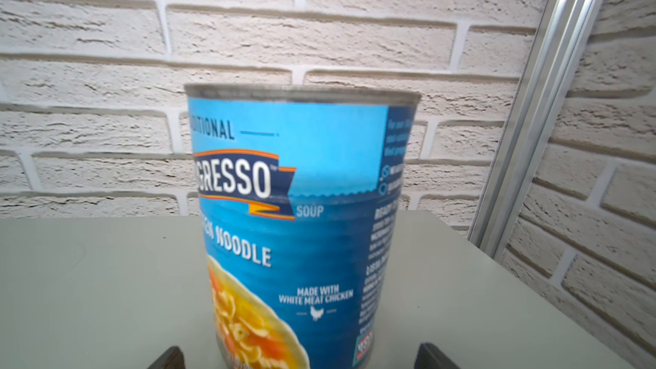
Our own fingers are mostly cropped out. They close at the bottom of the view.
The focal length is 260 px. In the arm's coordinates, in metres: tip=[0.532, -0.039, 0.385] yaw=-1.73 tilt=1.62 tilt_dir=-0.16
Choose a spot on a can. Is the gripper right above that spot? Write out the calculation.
Can: pixel (300, 151)
Where the gripper would land: (296, 358)
Error right in the image ≈ 0.000 m
Error up in the image ≈ 0.006 m
Image right, in the arm's axes = (cos(yaw), sin(yaw)) = (cos(-1.73), sin(-1.73)) = (-0.159, -0.987)
Image up, in the arm's axes = (-sin(yaw), cos(yaw)) = (0.987, -0.159)
Move = error right × image right + error up × image up = 0.000 × (-0.159, -0.987) + 0.006 × (0.987, -0.159) = (0.006, -0.001) m
New position = tip + move = (0.532, -0.039) + (0.006, -0.001) = (0.538, -0.040) m
Length of the move = √(0.006² + (-0.001)²) = 0.006 m
Lined up (within 0.02 m)? 0.006 < 0.02, so yes
